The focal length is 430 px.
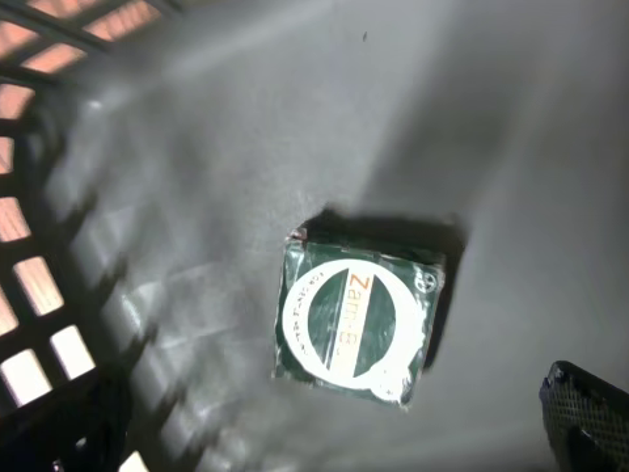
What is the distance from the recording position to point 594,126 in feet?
0.504

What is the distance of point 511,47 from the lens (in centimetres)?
15.4

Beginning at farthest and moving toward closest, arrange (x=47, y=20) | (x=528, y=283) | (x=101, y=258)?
1. (x=101, y=258)
2. (x=528, y=283)
3. (x=47, y=20)

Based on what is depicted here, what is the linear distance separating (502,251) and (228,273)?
11.9 cm

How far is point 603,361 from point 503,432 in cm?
5.2

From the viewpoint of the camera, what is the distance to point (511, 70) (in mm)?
155

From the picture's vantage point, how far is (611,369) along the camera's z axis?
169 mm

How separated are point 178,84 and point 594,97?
0.164 meters

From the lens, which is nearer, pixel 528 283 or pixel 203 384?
pixel 528 283

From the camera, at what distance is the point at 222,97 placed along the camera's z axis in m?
0.180

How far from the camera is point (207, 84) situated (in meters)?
0.180

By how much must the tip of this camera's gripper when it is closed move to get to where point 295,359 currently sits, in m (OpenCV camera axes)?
(-0.011, 0.017, 0.079)

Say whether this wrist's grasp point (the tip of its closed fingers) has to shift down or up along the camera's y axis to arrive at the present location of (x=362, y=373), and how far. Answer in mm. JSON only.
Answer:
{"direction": "down", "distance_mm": 21}

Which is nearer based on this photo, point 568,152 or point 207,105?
point 568,152

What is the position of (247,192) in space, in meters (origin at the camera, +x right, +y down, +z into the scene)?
(-0.029, -0.019, 0.186)

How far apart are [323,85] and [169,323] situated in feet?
0.435

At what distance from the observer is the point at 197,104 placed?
18.3cm

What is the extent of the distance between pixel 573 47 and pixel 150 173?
179mm

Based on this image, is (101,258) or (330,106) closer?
(330,106)

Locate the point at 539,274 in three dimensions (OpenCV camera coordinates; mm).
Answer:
(91, 16, 168)

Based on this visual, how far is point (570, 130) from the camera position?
155mm

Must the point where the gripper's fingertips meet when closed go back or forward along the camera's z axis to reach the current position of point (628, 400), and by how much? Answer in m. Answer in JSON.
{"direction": "back", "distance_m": 0.025}

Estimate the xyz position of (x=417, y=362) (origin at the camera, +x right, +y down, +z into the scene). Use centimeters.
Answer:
(4.0, 4.9, 16.4)

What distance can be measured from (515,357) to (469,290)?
0.035 meters

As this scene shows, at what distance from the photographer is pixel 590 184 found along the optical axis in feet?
0.518

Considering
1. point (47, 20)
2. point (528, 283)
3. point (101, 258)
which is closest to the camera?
point (47, 20)

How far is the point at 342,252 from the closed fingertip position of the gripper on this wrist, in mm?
71
